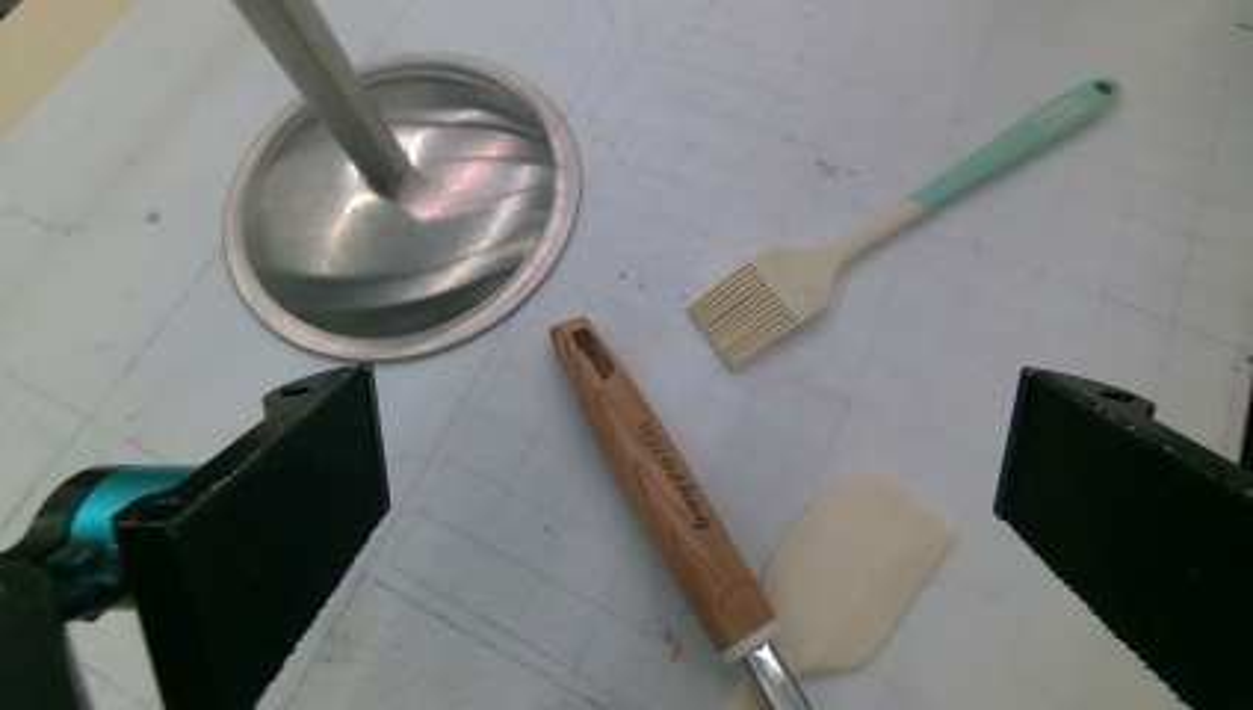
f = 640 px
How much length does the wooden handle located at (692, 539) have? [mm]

118 mm.

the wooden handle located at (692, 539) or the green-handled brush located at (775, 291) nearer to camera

The wooden handle.

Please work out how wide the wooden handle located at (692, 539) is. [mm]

19 mm.

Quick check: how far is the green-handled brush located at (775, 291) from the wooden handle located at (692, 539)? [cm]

9.7 cm.

